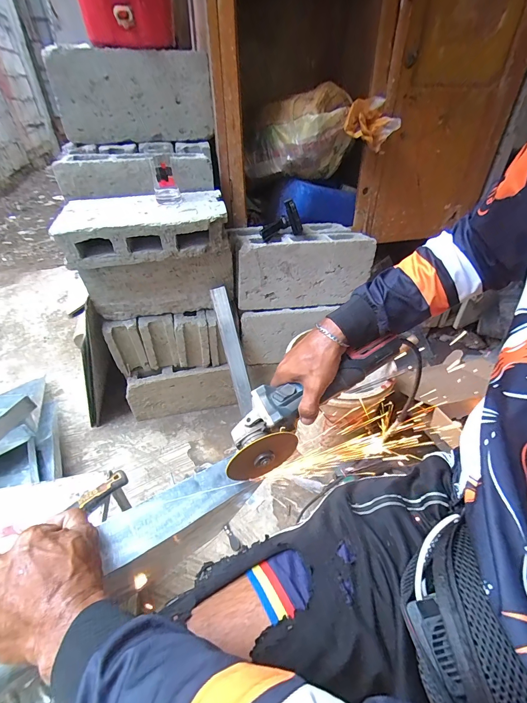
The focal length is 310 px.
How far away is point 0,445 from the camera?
33.07 inches

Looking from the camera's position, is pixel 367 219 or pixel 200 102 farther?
pixel 367 219

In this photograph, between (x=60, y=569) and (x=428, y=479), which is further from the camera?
(x=428, y=479)

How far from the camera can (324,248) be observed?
0.879m

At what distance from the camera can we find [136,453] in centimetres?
101.9

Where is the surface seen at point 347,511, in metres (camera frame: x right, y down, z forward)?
(0.097, 0.183, 0.361)

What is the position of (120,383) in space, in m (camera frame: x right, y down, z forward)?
(-0.560, 0.125, 1.229)

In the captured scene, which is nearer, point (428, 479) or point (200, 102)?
point (428, 479)

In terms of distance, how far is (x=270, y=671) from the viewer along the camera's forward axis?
0.187 m

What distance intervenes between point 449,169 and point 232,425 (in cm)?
114.9

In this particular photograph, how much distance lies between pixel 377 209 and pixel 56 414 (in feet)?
4.371

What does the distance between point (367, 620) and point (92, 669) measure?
23.0 cm

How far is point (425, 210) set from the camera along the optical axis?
1126mm

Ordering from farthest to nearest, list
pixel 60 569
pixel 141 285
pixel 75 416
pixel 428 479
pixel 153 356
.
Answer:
pixel 75 416 → pixel 153 356 → pixel 141 285 → pixel 428 479 → pixel 60 569

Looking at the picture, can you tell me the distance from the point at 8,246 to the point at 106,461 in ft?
6.635

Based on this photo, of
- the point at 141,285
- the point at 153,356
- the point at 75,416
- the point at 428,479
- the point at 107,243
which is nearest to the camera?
the point at 428,479

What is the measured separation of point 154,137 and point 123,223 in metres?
0.368

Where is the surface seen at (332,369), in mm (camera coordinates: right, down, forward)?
(88, 23, 399)

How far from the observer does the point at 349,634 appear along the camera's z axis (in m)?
0.284

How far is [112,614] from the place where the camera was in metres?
0.243

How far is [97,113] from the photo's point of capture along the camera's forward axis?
821mm

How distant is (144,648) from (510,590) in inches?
9.42

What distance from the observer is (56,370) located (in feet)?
4.293
